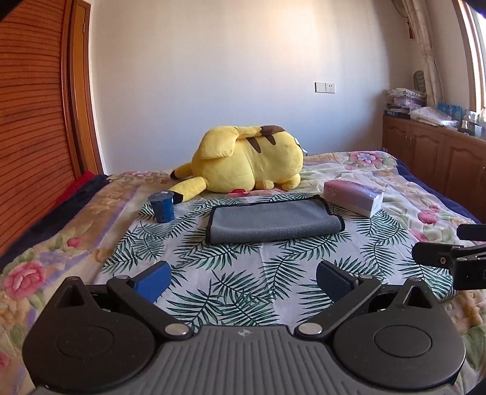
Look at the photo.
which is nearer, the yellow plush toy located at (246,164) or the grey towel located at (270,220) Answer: the grey towel
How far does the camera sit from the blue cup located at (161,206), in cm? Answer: around 49.9 cm
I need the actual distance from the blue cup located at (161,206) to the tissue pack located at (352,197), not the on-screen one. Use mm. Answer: around 455 mm
